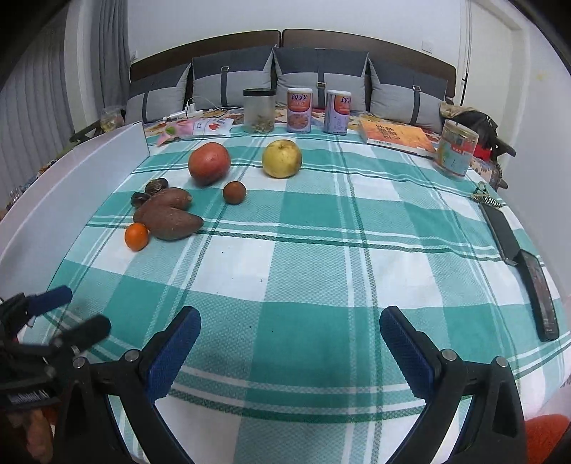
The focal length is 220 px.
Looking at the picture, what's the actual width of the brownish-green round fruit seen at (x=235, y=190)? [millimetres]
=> about 32 mm
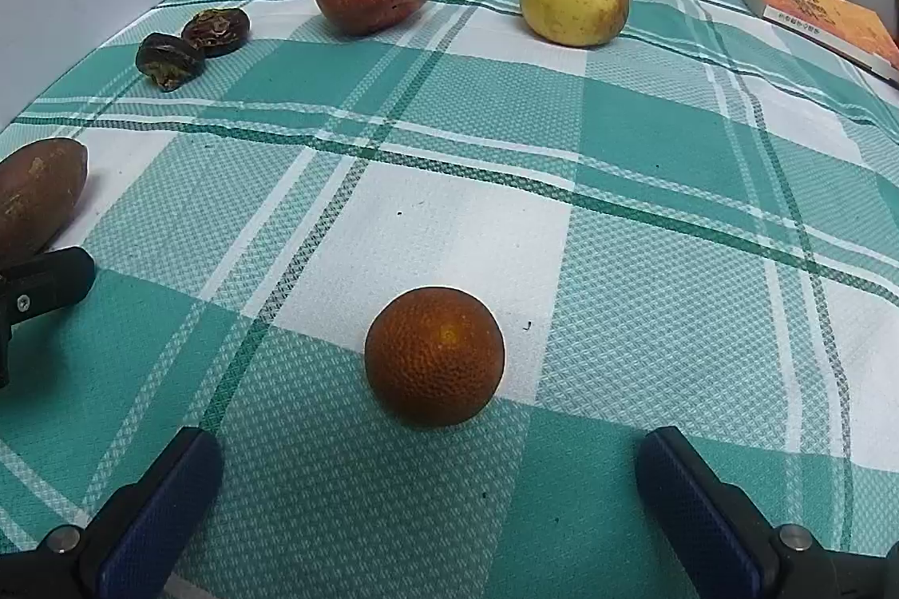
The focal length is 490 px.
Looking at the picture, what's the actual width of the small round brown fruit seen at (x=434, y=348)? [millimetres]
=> about 30 mm
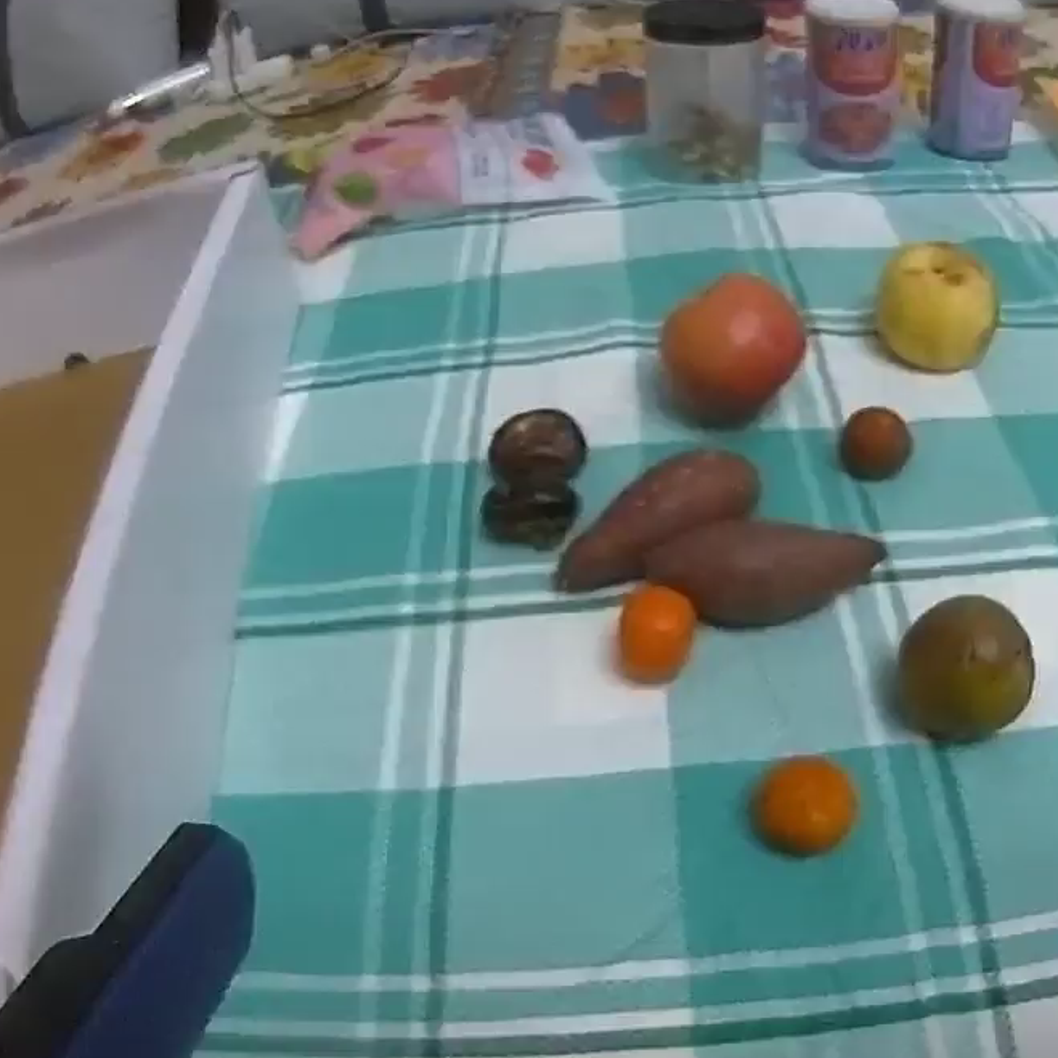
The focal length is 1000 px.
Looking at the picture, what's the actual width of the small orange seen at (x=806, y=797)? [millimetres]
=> about 33 mm
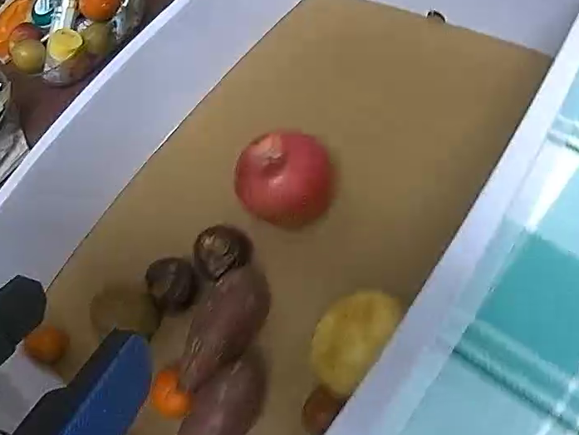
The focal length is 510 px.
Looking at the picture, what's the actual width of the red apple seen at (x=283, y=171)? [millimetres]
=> about 66 mm
